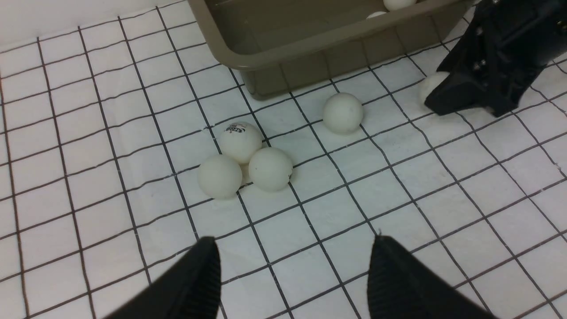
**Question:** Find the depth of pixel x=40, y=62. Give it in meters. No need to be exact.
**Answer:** Approximately 0.46 m.

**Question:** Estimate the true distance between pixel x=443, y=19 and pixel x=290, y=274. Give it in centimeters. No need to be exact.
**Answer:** My estimate is 30 cm.

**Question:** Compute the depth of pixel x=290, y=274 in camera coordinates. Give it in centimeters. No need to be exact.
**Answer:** Approximately 33 cm.

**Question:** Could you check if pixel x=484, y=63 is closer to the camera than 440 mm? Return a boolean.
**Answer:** true

